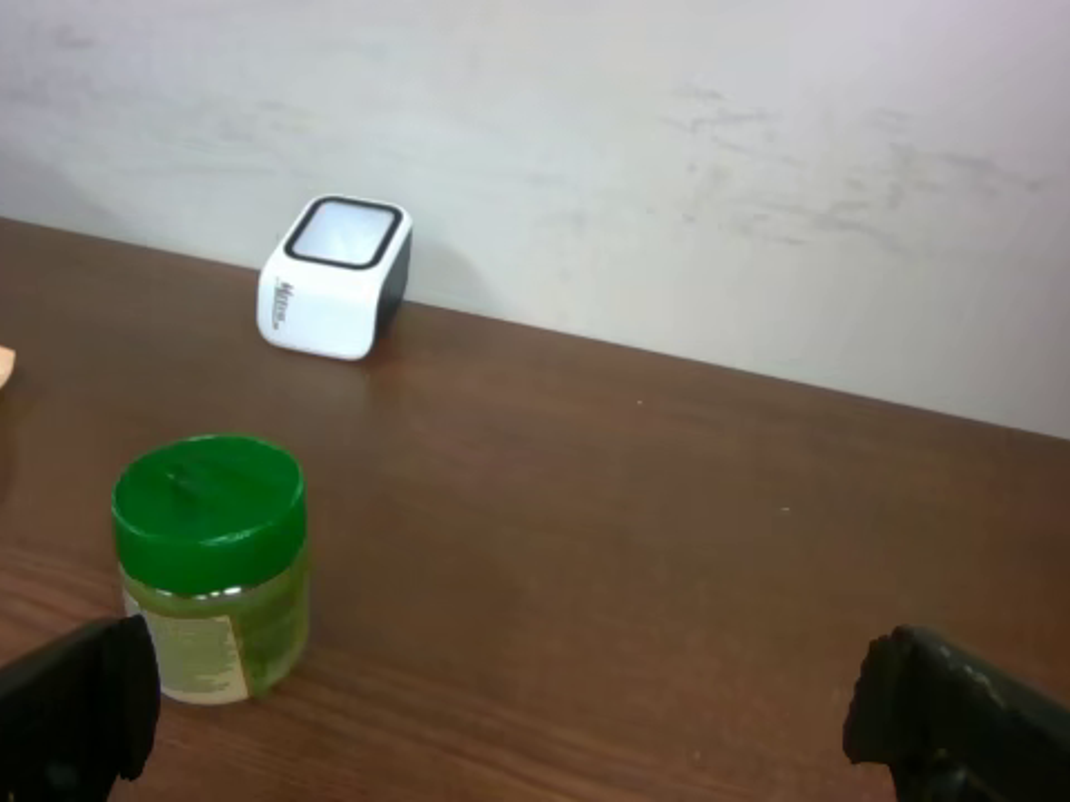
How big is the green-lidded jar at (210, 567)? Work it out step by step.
True size ≈ 10.0 cm
Opposite edges: (206, 438), (215, 703)
Size in the image = √((215 − 206)² + (703 − 438)²) = 265 px
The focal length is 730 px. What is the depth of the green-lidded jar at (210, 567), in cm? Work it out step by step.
Depth = focal length × true size / size in the image = 730 × 10.0 / 265 = 27.5 cm
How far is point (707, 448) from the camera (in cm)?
49.6
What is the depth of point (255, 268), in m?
0.681
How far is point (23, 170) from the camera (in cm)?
69.0
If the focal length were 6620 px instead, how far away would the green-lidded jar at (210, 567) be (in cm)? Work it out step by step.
Depth = focal length × true size / size in the image = 6620 × 10.0 / 265 = 249.8 cm
